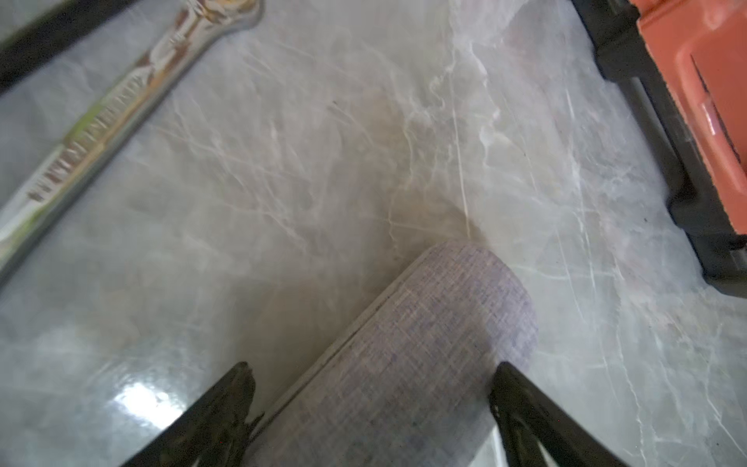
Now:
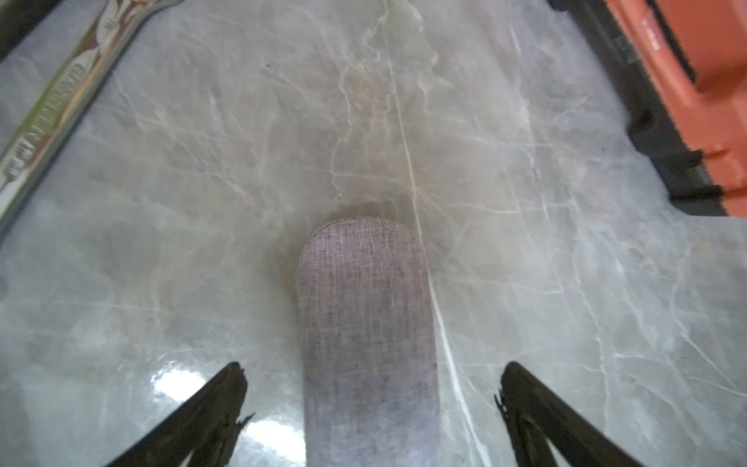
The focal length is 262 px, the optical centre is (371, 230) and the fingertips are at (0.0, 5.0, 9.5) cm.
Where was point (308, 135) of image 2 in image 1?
[369, 179]
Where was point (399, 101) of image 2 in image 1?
[461, 153]
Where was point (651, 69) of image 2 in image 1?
[704, 151]
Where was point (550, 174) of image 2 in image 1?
[598, 241]
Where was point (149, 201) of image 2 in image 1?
[191, 238]
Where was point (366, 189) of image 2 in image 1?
[422, 242]
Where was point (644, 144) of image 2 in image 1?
[684, 219]
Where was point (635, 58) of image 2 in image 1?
[689, 138]
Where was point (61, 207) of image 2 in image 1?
[90, 237]
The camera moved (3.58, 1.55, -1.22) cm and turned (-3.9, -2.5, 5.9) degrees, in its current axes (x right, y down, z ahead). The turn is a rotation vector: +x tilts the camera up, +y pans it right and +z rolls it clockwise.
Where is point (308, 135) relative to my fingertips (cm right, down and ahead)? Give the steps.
In image 1: (369, 179)
Lens distortion: small
Corrected for the turn = (369, 179) rotated by (3.9, 2.5, -5.9) degrees = (374, 160)
Disparity in x = 374 - 308 = 66 px
Pixels from centre = 374 - 371 = 3 px
Depth = (focal length · move right - pixels from centre · move ahead) / disparity = (262 · 3.58 - 3 · (-1.22)) / 66 = (937.96 - (-3.66)) / 66 = 941.62 / 66 = 14.3 cm
Right of the camera ≈ -3.4 cm
Down from the camera ≈ -4.9 cm
Offset = (right, down, depth) - fingertips = (-3.4, -4.9, 14.3) - (0.0, 5.0, 9.5) = (-3.4, -9.9, 4.8) cm
Between the fingers? no
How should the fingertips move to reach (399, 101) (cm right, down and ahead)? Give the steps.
In image 1: (461, 153)
Lens distortion: small
Corrected for the turn = (461, 153) rotated by (3.9, 2.5, -5.9) degrees = (467, 122)
Disparity in x = 467 - 399 = 68 px
Pixels from centre = 467 - 371 = 96 px
Depth = (focal length · move right - pixels from centre · move ahead) / disparity = (262 · 3.58 - 96 · (-1.22)) / 68 = (937.96 - (-117.12)) / 68 = 1055.08 / 68 = 15.5 cm
Right of the camera ≈ 1.7 cm
Down from the camera ≈ -7.2 cm
Offset = (right, down, depth) - fingertips = (1.7, -7.2, 15.5) - (0.0, 5.0, 9.5) = (1.7, -12.2, 6.0) cm
Between the fingers? no
